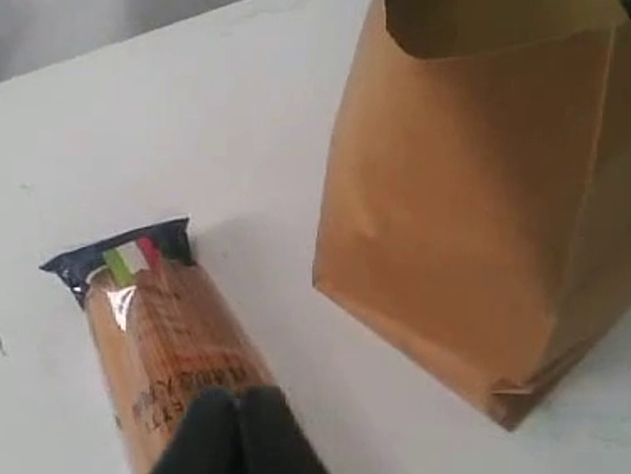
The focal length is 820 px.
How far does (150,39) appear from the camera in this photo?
71.0cm

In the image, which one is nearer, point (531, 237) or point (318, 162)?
point (531, 237)

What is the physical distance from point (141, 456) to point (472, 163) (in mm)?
229

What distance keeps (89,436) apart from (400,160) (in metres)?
0.24

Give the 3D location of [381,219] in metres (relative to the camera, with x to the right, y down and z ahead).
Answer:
(0.028, -0.008, 0.355)

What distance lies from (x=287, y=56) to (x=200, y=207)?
0.19 metres

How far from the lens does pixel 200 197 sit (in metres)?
0.57

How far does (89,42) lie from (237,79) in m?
0.18

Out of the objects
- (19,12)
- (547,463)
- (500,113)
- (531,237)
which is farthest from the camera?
(19,12)

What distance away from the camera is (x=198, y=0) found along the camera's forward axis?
775 millimetres

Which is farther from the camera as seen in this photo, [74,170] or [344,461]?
[74,170]

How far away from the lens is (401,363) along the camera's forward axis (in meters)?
0.47

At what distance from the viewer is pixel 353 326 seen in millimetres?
488

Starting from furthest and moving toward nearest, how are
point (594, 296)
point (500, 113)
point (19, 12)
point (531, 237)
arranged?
point (19, 12) → point (594, 296) → point (531, 237) → point (500, 113)

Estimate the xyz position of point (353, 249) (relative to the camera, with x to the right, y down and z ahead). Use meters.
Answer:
(0.018, 0.006, 0.412)

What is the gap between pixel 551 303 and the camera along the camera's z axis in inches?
13.52

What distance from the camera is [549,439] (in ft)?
1.44

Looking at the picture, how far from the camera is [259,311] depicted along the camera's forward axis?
49.6cm

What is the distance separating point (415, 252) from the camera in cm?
36.3

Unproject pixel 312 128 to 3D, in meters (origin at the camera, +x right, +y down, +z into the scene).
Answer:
(-0.002, -0.081, 0.618)

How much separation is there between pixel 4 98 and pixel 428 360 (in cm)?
41.2

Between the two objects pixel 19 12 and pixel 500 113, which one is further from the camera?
pixel 19 12

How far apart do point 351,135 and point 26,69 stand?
507mm
